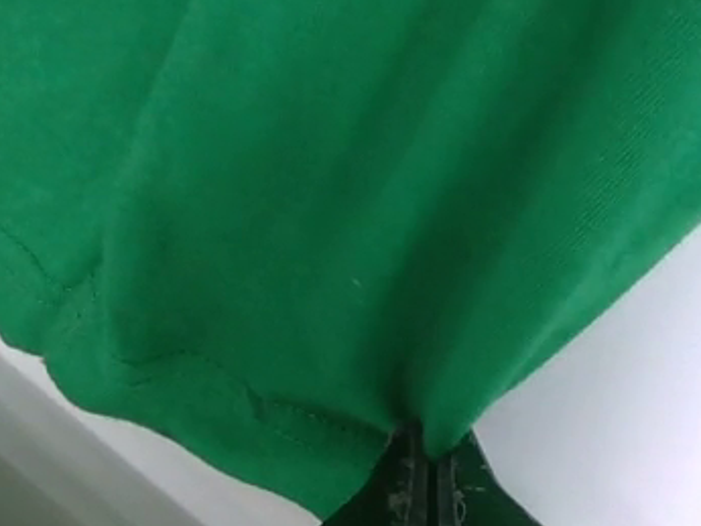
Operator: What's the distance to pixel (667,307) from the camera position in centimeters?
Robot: 12.6 centimeters
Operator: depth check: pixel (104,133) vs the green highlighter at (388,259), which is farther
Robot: not found
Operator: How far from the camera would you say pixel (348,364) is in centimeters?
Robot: 14.2 centimeters
